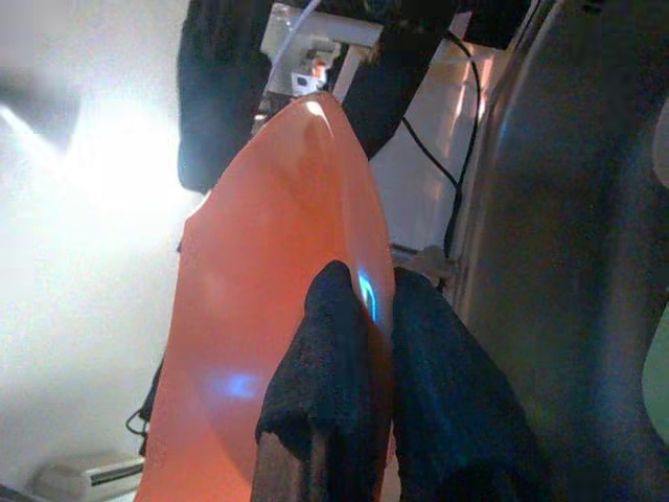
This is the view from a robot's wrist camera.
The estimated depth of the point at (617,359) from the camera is 16 inches.
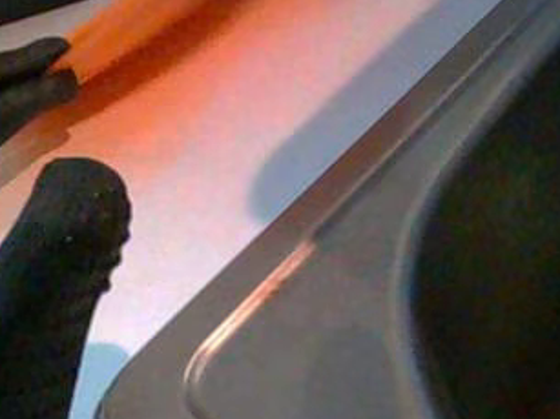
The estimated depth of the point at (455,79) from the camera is 11 inches.
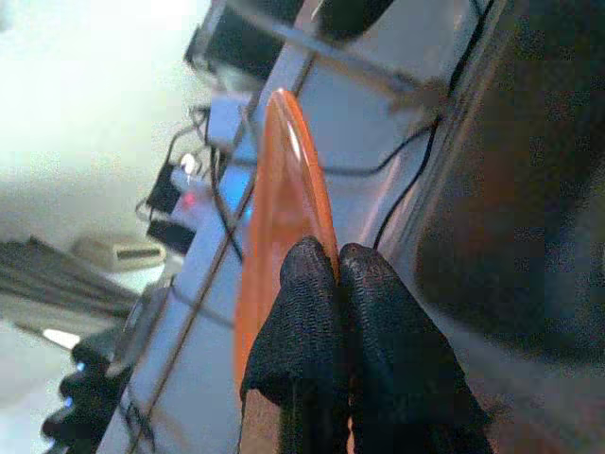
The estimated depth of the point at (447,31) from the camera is 21 inches.
